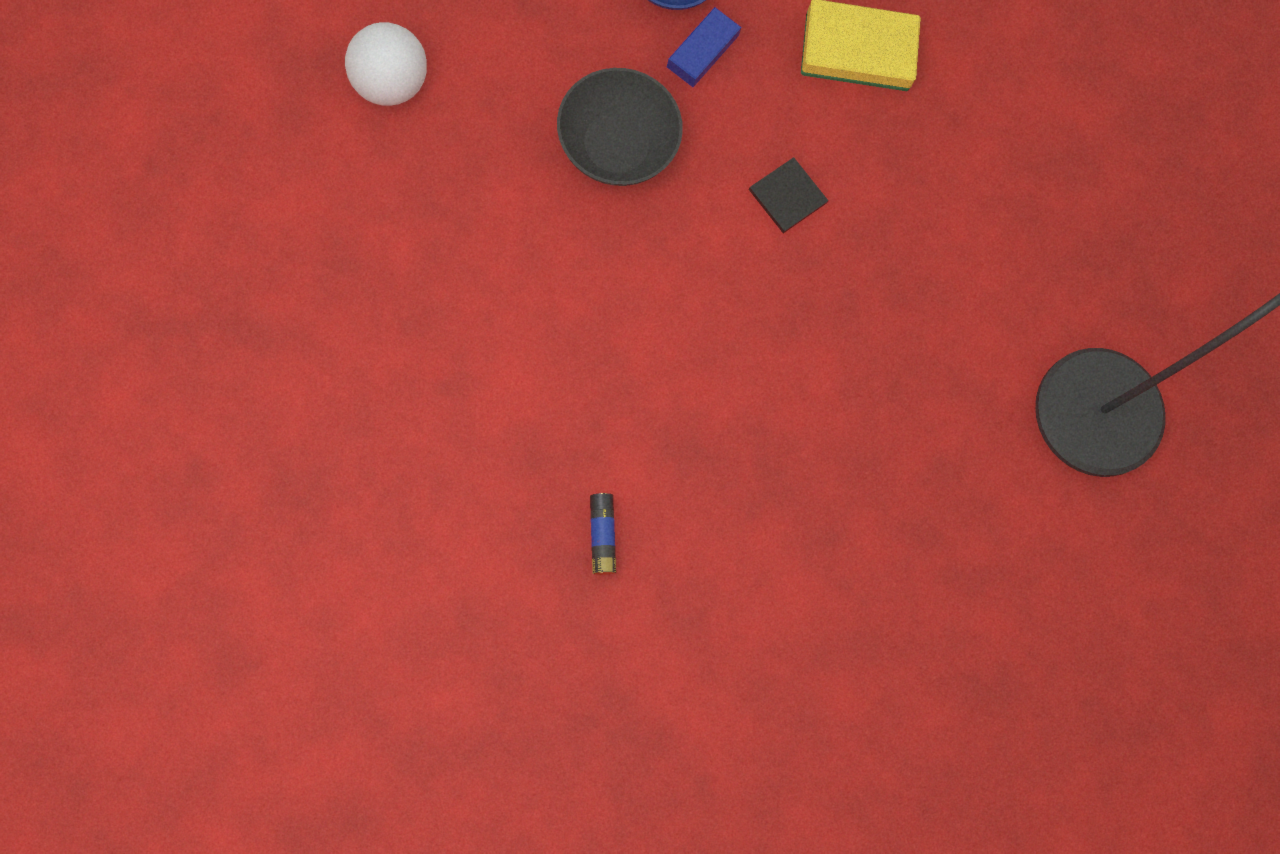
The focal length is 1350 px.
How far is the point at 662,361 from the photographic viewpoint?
1252 mm

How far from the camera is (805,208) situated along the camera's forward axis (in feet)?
4.240

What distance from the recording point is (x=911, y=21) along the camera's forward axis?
1.327 m

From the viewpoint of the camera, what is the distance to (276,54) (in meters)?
1.285

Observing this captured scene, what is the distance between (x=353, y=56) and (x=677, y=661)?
24.26 inches

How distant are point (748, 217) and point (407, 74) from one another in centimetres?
34.3

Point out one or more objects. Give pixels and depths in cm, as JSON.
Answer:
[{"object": "tile", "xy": [788, 195], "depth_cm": 129.4}, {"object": "battery", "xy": [602, 534], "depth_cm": 118.9}]

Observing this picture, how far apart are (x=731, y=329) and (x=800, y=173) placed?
0.560ft

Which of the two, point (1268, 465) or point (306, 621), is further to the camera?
point (1268, 465)

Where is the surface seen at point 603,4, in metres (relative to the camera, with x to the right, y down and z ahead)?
(-0.036, -0.415, 1.329)

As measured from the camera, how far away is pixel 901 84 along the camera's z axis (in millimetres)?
1325

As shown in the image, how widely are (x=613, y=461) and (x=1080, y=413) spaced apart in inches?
17.21

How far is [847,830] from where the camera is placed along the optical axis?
1.172 metres

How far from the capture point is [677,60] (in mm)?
1301

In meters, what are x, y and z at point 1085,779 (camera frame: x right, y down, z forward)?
(0.395, 0.313, 1.201)

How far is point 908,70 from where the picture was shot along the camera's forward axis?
4.314 ft

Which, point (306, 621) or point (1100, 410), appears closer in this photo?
point (306, 621)
